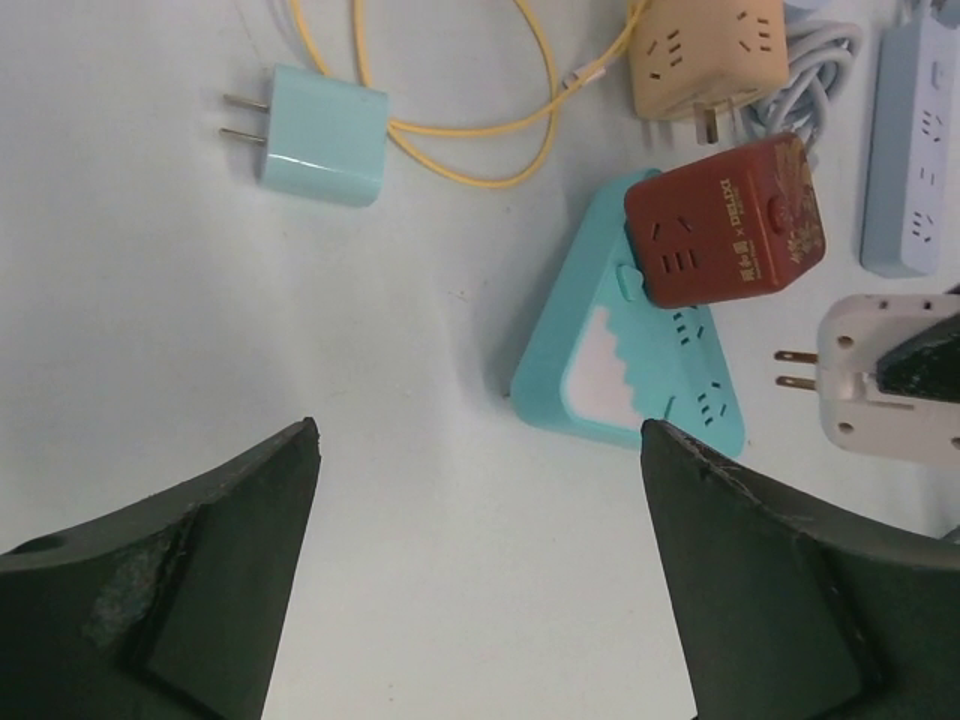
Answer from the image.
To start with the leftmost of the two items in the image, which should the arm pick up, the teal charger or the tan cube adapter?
the teal charger
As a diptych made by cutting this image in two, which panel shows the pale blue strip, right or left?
right
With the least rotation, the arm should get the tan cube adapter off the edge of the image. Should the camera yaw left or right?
left
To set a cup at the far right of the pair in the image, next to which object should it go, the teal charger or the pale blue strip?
the pale blue strip
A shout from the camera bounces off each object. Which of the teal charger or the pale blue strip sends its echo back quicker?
the teal charger
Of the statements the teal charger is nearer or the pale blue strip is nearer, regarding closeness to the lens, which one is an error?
the pale blue strip is nearer
